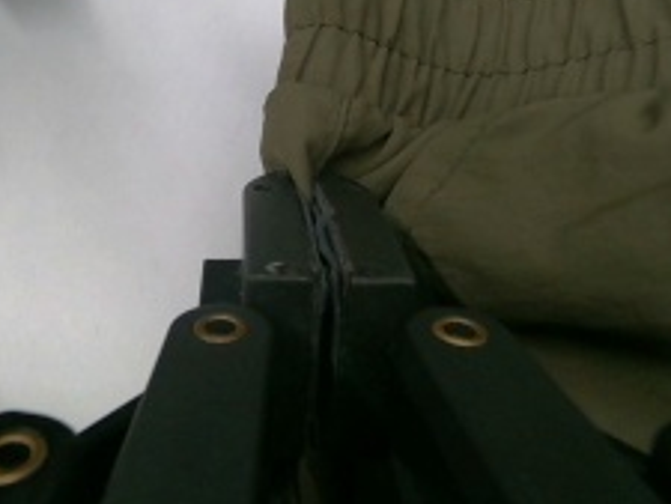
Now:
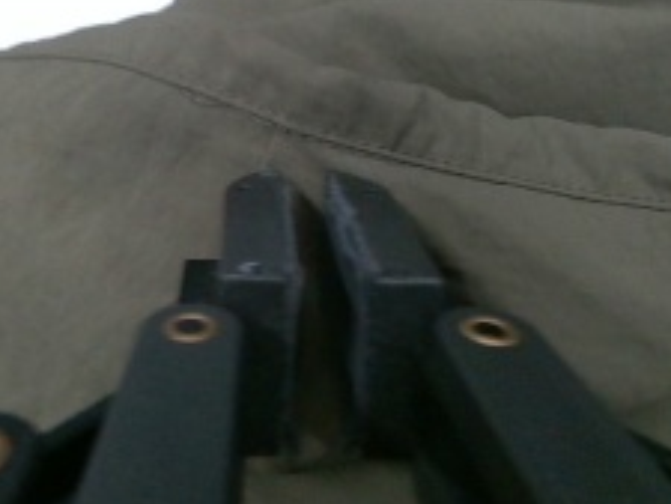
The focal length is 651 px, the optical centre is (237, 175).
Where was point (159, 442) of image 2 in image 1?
on the gripper
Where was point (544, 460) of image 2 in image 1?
on the gripper
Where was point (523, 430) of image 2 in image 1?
on the gripper
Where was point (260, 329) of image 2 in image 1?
on the gripper
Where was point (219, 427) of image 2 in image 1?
on the gripper
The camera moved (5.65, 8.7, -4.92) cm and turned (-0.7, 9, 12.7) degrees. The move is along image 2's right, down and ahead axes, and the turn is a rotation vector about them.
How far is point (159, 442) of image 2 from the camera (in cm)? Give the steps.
In image 1: it moves with the camera, so can't triangulate
Estimated depth ≈ 5.4 cm
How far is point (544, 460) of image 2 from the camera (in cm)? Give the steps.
In image 1: it moves with the camera, so can't triangulate
Estimated depth ≈ 5.0 cm
